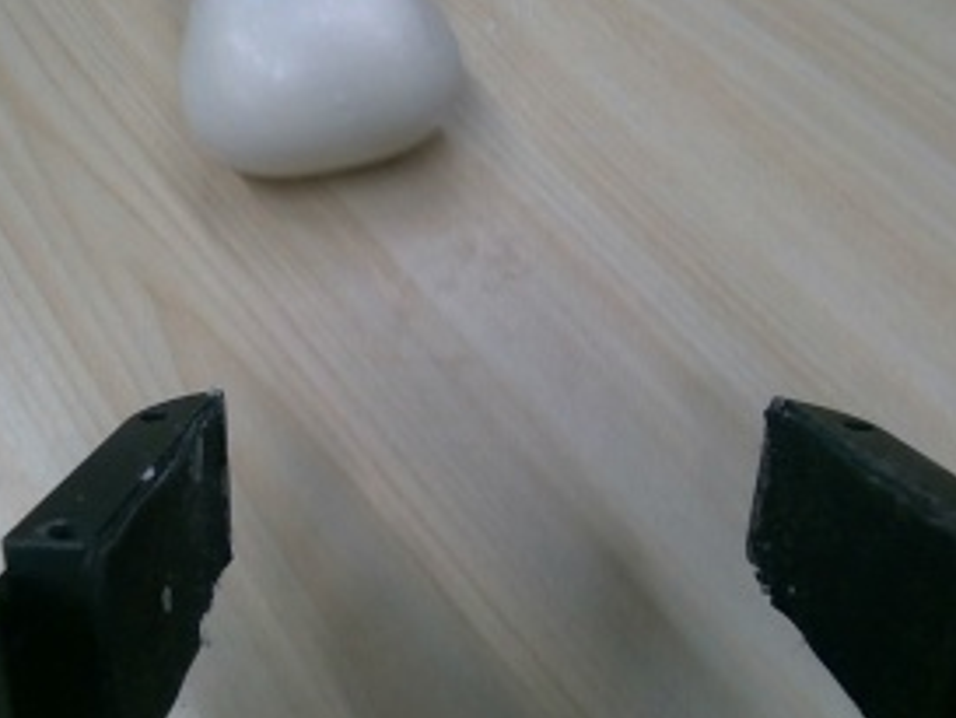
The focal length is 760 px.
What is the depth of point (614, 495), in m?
0.13
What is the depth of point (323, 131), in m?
0.14
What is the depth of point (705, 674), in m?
0.12
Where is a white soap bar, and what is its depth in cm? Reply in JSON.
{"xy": [320, 68], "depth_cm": 13.1}
